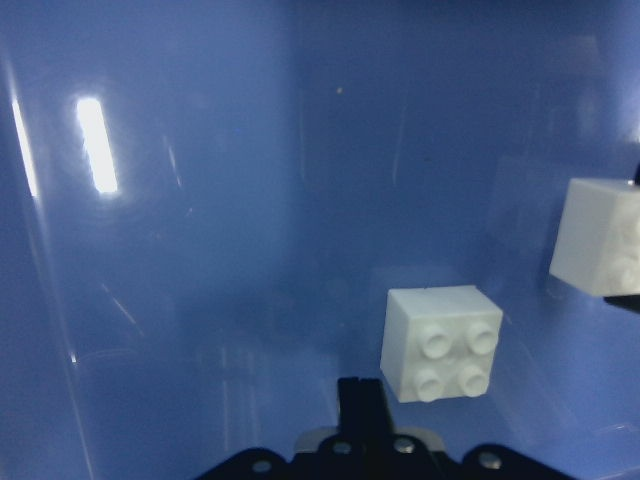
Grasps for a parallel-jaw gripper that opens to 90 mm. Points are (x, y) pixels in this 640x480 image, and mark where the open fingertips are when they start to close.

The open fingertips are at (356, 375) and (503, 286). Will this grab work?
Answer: Yes

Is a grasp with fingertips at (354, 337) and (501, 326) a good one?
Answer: Yes

